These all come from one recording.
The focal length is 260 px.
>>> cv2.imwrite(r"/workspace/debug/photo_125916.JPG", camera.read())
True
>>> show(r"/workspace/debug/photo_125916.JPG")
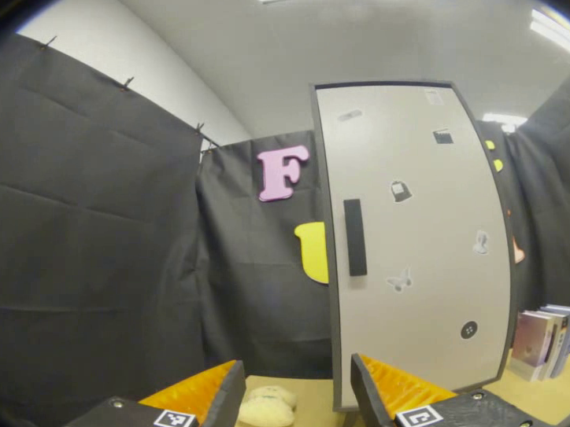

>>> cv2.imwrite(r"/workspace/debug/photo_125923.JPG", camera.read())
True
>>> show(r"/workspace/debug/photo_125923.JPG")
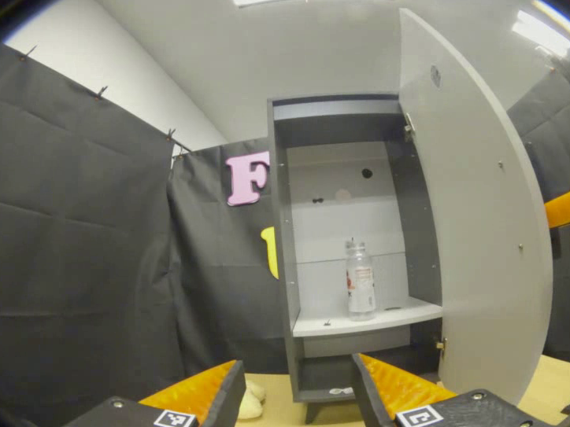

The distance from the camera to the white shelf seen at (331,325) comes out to 14.1 cm.
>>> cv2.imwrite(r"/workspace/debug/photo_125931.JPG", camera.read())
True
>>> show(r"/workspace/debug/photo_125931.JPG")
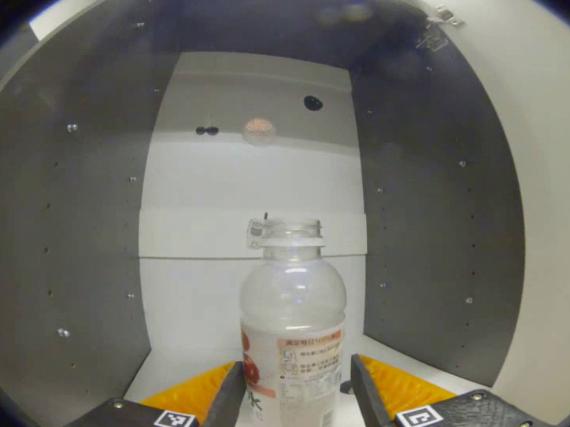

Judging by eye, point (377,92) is 11.1 cm from the camera.
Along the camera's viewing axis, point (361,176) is 12.5 cm out.
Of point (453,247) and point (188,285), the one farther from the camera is point (188,285).
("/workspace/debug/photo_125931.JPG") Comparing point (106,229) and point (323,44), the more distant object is point (323,44).
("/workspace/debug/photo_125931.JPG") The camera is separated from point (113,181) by 6.8 cm.
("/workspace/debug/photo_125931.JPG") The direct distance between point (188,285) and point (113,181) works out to 5.6 cm.
